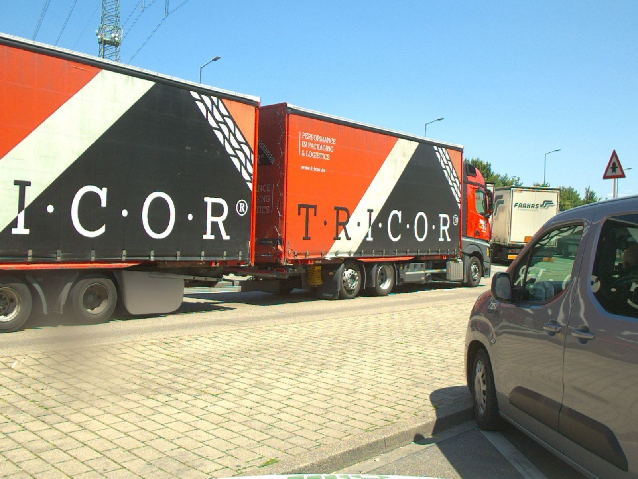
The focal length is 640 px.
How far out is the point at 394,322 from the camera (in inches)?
405

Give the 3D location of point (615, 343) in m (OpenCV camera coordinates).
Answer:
(1.52, 0.51, 3.36)

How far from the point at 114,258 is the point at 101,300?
69 centimetres

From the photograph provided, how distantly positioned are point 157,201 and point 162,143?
93 cm

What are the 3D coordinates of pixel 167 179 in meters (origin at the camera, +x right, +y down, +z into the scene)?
(-2.61, -0.99, 10.99)

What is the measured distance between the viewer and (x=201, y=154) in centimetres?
1157

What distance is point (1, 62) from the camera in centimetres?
880

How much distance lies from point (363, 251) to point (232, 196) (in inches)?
169

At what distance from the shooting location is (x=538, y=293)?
465 cm

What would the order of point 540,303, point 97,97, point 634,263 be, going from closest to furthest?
point 634,263 < point 540,303 < point 97,97

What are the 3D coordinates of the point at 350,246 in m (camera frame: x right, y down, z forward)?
(0.73, 0.15, 14.95)

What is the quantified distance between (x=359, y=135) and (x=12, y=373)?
1047 cm

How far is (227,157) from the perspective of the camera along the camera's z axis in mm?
11994

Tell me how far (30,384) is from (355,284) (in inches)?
406

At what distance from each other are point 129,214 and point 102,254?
0.79 meters

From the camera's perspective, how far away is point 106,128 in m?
10.1

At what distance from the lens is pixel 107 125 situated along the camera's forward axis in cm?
1004

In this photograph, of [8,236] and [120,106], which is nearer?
[8,236]

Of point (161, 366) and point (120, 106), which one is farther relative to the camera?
point (120, 106)

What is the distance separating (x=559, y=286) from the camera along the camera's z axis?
453 cm

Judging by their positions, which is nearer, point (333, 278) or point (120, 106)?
point (120, 106)

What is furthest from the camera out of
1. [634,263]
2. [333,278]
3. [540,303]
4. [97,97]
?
[333,278]

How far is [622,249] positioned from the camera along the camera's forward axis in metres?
3.42
